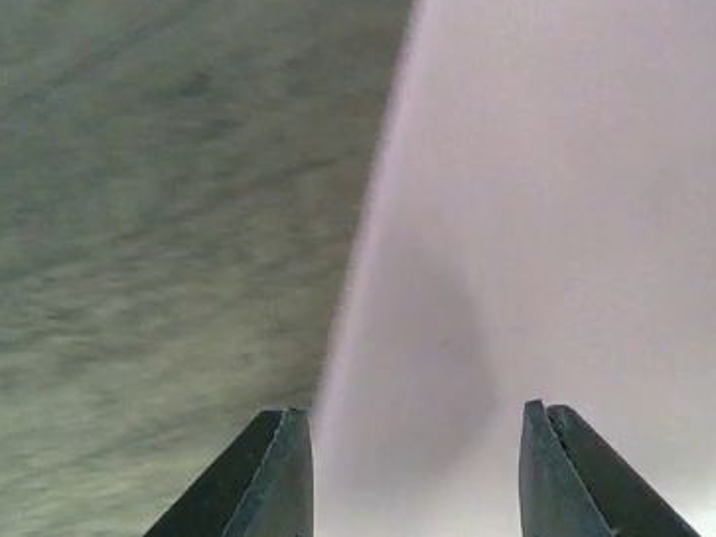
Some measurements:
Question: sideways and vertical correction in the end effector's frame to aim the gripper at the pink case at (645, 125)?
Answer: right 0.036 m, up 0.027 m

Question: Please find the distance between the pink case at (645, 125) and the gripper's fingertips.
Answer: 0.061 m

